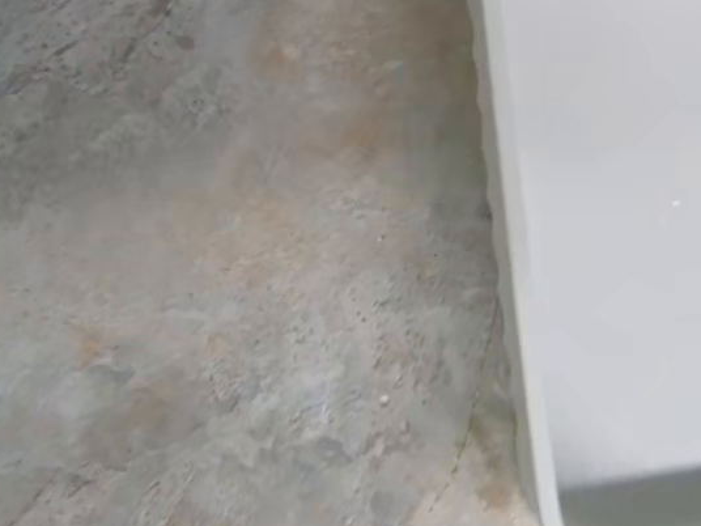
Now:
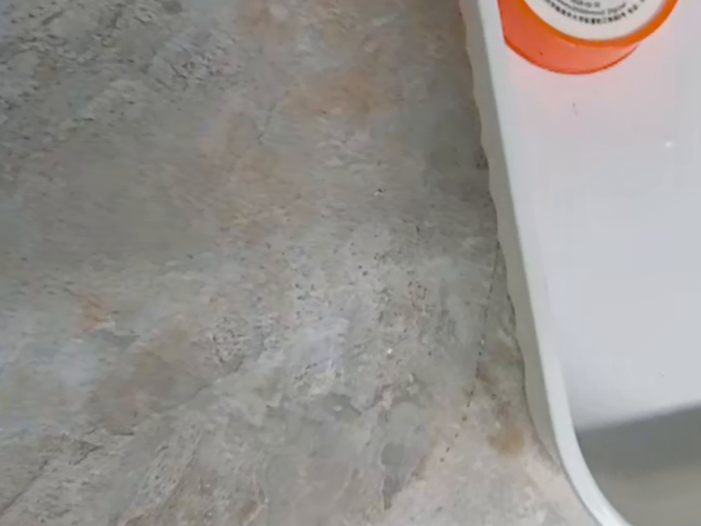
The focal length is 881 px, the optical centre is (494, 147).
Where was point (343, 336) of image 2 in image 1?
[338, 382]
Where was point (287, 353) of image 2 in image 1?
[281, 396]
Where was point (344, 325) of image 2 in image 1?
[340, 371]
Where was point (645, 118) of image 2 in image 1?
[653, 176]
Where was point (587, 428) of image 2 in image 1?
[571, 486]
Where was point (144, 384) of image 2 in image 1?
[139, 420]
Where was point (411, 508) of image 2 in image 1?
out of view
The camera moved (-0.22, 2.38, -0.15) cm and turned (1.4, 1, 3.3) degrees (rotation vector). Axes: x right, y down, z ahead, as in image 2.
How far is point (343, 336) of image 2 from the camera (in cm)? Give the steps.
In image 1: (338, 382)
Lens distortion: small, but non-square pixels can throw off triangulation
Depth by eye ~ 28.3 cm
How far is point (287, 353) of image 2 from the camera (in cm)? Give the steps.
In image 1: (281, 396)
Lens distortion: small, but non-square pixels can throw off triangulation
Depth by eye ~ 27.8 cm
